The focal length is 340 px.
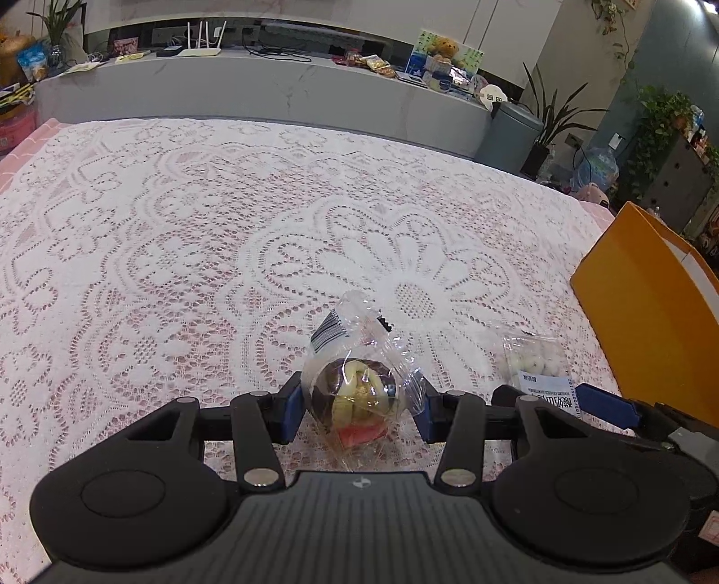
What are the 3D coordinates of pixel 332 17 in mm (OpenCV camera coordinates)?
(-143, -1378, 1196)

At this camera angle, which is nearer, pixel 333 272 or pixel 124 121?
pixel 333 272

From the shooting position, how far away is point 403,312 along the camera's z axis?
0.23 metres

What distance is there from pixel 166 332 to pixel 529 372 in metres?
0.24

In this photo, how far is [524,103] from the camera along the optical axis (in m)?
1.60

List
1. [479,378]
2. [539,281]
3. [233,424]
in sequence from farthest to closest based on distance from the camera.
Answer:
[539,281] > [479,378] > [233,424]

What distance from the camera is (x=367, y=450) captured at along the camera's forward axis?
0.516 feet

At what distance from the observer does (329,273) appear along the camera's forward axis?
9.31 inches

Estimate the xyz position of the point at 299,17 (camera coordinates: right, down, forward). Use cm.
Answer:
(-29.9, -137.4, 117.1)

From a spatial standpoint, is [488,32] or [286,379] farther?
[488,32]

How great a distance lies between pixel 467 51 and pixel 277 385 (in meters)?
1.92

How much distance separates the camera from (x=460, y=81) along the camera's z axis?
55.35 inches

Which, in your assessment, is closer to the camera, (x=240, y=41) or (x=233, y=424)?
(x=233, y=424)

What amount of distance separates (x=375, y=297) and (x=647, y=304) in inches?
9.41

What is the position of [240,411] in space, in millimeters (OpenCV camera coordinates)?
(-36, 32, 90)

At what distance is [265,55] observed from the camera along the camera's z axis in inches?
46.58

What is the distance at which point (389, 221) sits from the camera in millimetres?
297

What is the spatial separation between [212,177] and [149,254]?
116 millimetres

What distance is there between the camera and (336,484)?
5.9 centimetres

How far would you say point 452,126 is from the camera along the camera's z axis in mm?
1487

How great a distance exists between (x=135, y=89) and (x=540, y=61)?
7.139ft

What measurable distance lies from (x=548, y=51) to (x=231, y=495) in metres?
2.27

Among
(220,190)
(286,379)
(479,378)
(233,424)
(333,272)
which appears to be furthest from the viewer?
(220,190)
